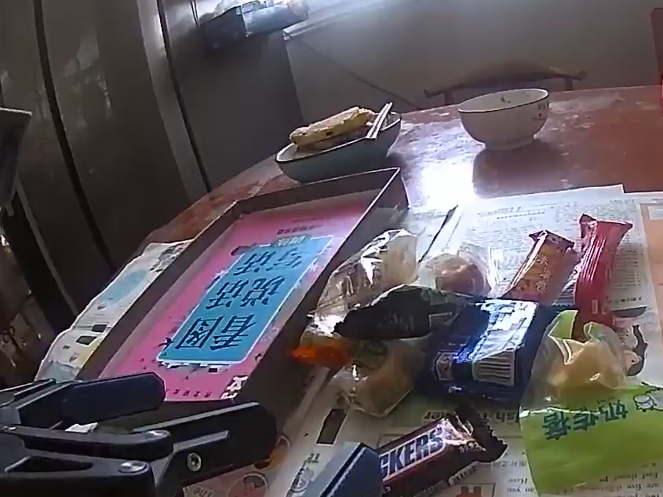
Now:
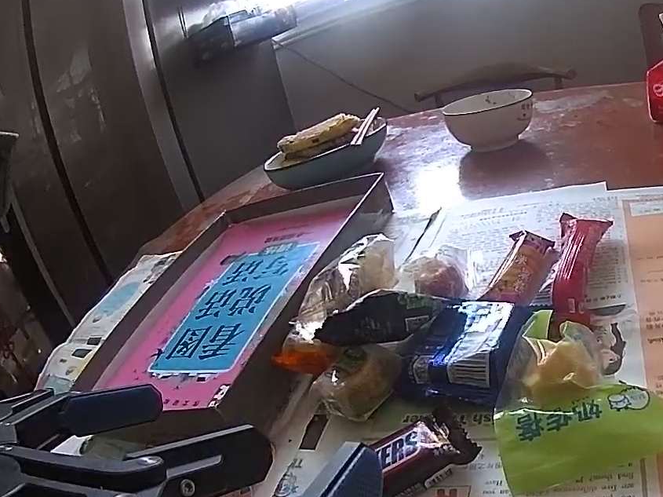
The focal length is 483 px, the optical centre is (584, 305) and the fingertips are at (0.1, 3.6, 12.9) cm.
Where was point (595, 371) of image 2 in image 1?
[619, 372]
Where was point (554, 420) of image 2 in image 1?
[580, 419]
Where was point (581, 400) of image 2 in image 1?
[607, 400]
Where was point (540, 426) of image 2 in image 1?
[567, 425]
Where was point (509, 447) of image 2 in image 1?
[535, 446]
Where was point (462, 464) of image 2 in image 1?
[487, 461]
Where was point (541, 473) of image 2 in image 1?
[566, 472]
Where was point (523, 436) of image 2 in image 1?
[550, 435]
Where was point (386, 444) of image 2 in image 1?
[409, 440]
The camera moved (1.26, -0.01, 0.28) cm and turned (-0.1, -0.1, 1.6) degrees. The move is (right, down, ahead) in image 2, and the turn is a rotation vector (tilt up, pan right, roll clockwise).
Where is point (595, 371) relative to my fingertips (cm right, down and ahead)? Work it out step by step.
Match in image 1: (619, 372)
Lens distortion: small
Corrected for the turn = (619, 372) rotated by (0.1, 0.1, -1.6) degrees = (622, 370)
Disparity in x = 622 - 595 = 27 px
Pixels from centre = 622 - 584 = 38 px
Depth = (focal length · move right - pixels from centre · move ahead) / disparity = (483 · 1.26 - 38 · 0.28) / 27 = (608.58 - 10.64) / 27 = 597.94 / 27 = 22.1 cm
Right of the camera = (x - centre x) · depth / focal length = (595 - 584) · 22.1 / 483 = 0.5 cm
Down from the camera = (y - centre y) · depth / focal length = (371 - 305) · 22.1 / 483 = 3.0 cm
Offset = (right, down, depth) - fingertips = (0.5, 3.0, 22.1) - (0.1, 3.6, 12.9) = (0.4, -0.6, 9.2) cm
Would the fingertips close on that exact spot? no
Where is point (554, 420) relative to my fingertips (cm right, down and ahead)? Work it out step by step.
Match in image 1: (580, 419)
Lens distortion: small
Corrected for the turn = (580, 419) rotated by (0.1, 0.1, -1.6) degrees = (584, 418)
Disparity in x = 584 - 554 = 30 px
Pixels from centre = 584 - 584 = 0 px
Depth = (focal length · move right - pixels from centre · move ahead) / disparity = (483 · 1.26 - 0 · 0.28) / 30 = (608.58 - 0) / 30 = 608.58 / 30 = 20.3 cm
Right of the camera = (x - centre x) · depth / focal length = (554 - 584) · 20.3 / 483 = -1.3 cm
Down from the camera = (y - centre y) · depth / focal length = (420 - 305) · 20.3 / 483 = 4.8 cm
Offset = (right, down, depth) - fingertips = (-1.3, 4.8, 20.3) - (0.1, 3.6, 12.9) = (-1.4, 1.2, 7.4) cm
Would the fingertips close on that exact spot? no
